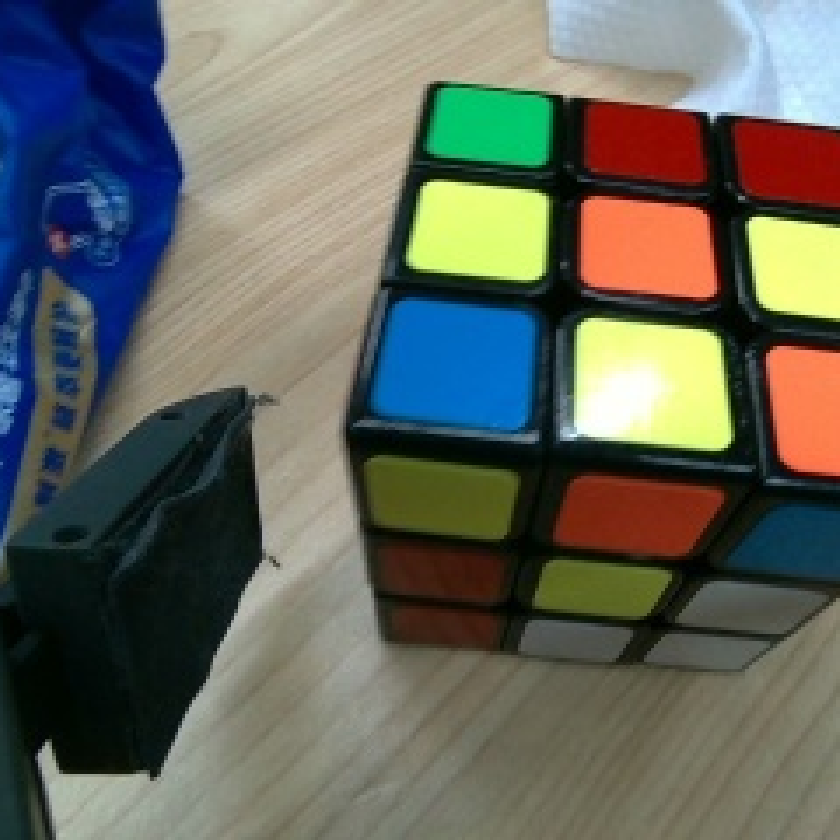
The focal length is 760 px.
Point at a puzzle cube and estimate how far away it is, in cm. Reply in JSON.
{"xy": [642, 453], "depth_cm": 6.2}
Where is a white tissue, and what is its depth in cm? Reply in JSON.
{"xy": [834, 61], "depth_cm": 18.6}
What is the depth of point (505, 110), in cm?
8.2
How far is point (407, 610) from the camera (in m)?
0.10
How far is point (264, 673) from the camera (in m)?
0.11
